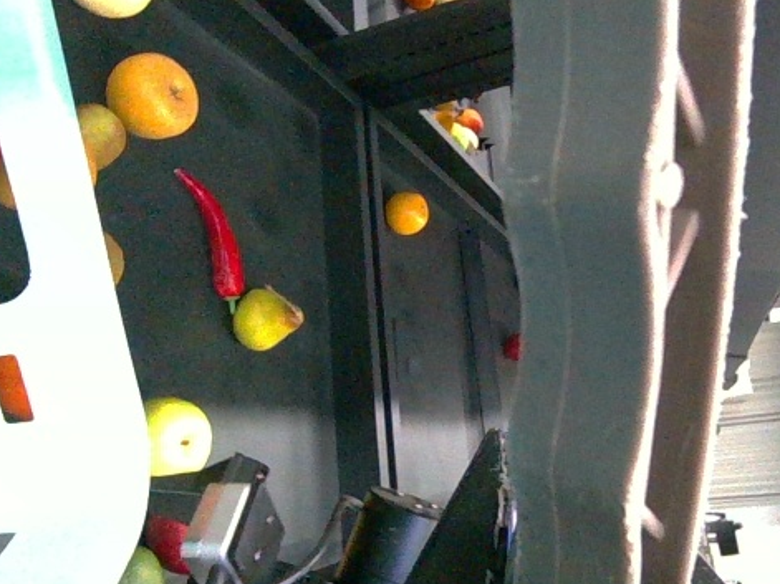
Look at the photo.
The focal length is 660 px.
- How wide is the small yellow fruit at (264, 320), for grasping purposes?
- 0.069 metres
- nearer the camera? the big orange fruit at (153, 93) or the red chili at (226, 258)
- the big orange fruit
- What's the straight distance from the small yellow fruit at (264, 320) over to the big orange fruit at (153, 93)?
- 0.256 metres
